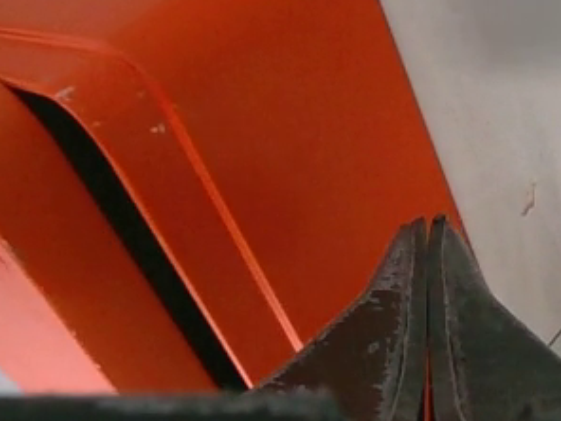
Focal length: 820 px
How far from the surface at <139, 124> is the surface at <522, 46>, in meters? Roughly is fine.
0.07 meters
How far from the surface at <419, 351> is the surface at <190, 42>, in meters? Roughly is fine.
0.07 meters
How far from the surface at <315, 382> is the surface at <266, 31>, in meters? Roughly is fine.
0.08 meters
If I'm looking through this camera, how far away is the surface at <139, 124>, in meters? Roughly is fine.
0.13 meters
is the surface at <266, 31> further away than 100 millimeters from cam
Yes
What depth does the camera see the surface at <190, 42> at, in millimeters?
138 millimeters
